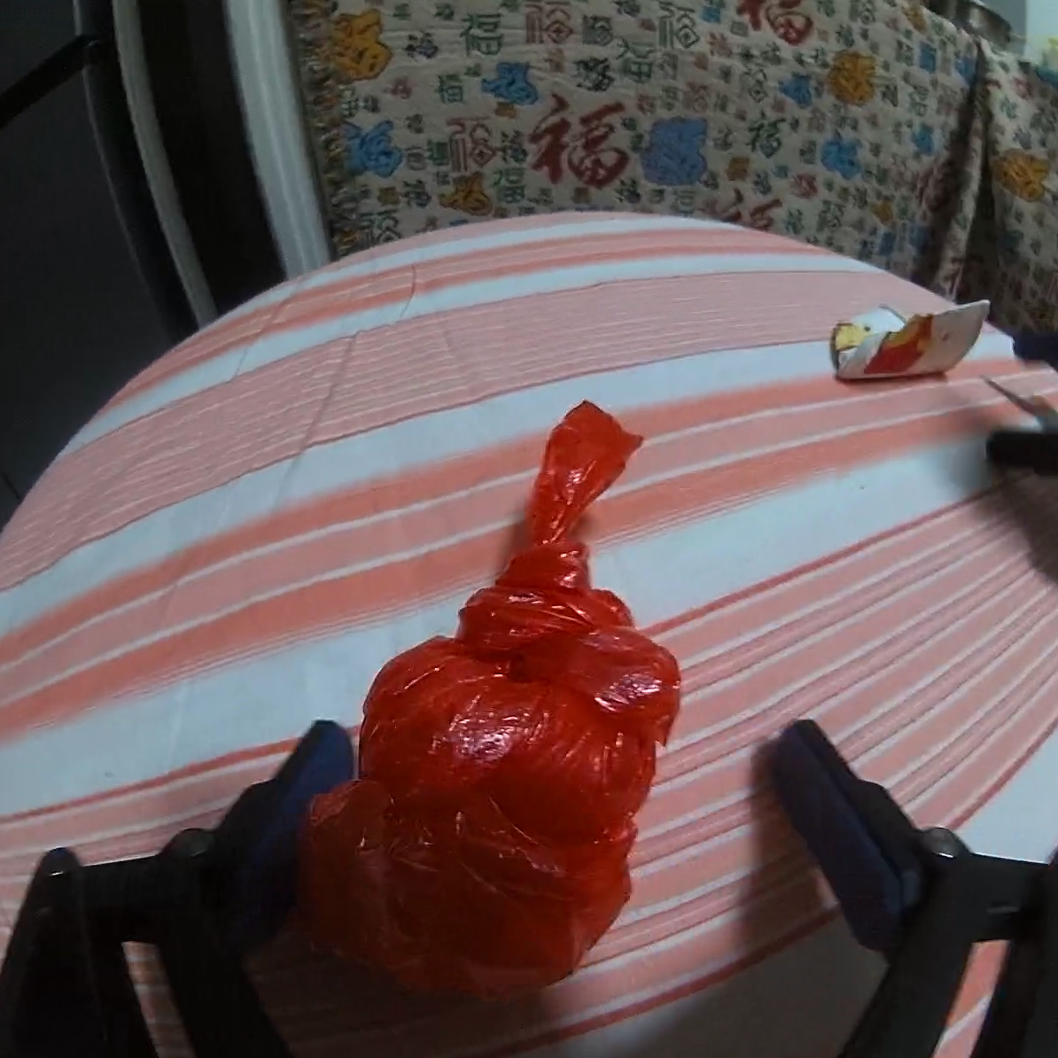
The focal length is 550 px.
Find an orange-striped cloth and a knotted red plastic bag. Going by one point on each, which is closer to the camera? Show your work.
Orange-striped cloth: pixel (288, 505), depth ≈ 15.6 cm
Knotted red plastic bag: pixel (470, 860), depth ≈ 6.9 cm
Compare the depths: 6.9 < 15.6
Answer: knotted red plastic bag
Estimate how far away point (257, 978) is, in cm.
7.7
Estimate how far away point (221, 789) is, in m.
0.10
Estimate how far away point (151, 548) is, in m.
0.15
